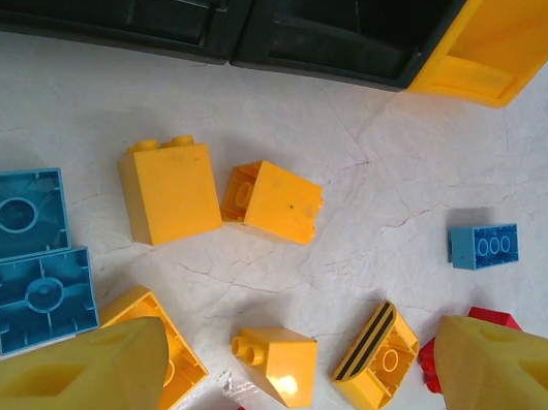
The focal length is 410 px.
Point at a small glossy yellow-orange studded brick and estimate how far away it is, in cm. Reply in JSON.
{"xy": [275, 365], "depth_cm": 19.0}
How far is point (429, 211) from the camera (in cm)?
30.9
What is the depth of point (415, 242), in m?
0.297
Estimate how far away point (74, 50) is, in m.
0.178
